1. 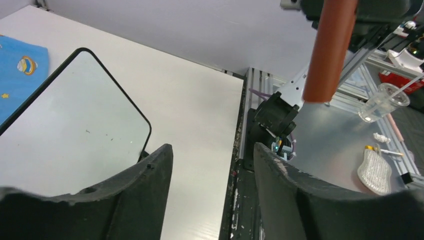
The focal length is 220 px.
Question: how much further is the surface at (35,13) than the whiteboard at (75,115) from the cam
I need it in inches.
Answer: 13.3 inches

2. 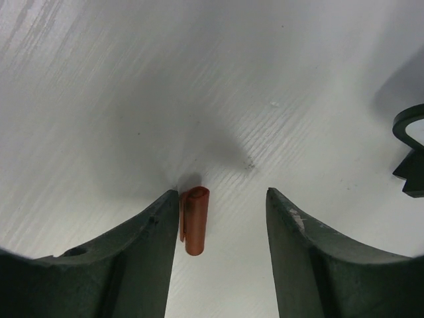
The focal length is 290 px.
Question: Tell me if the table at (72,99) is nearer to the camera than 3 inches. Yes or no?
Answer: no

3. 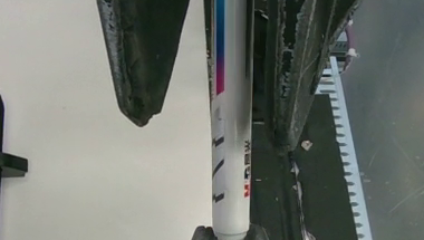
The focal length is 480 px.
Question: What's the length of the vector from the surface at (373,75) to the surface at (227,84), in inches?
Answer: 18.4 inches

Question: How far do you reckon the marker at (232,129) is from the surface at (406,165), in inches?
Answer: 16.8 inches

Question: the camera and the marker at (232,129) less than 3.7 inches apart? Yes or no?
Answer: no

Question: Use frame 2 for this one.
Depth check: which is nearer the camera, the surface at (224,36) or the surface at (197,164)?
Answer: the surface at (224,36)

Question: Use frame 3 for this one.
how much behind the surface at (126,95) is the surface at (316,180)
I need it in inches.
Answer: 14.2 inches

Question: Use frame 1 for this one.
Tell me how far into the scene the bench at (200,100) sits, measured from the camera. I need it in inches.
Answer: 23.9 inches

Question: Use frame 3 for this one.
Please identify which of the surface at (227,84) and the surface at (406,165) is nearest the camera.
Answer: the surface at (227,84)

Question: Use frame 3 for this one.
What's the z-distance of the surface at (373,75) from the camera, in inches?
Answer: 21.6 inches

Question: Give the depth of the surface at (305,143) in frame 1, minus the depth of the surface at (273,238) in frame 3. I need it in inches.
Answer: 6.9 inches

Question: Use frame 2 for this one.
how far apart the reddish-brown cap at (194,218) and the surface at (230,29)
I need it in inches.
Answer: 3.6 inches

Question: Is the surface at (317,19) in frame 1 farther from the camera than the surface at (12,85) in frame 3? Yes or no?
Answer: no

